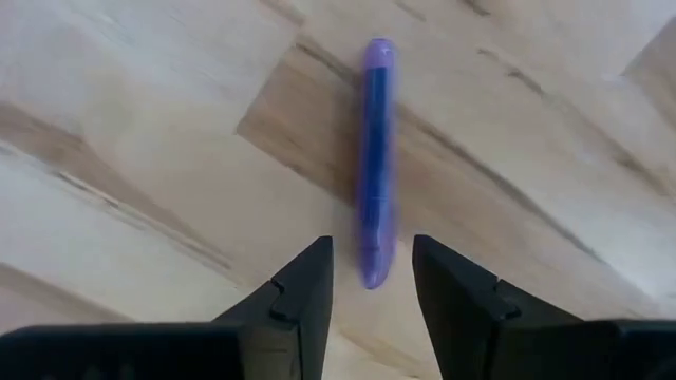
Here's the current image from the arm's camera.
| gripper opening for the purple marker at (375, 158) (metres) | 0.011 |
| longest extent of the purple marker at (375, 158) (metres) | 0.092 |
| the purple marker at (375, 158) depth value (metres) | 0.119 |
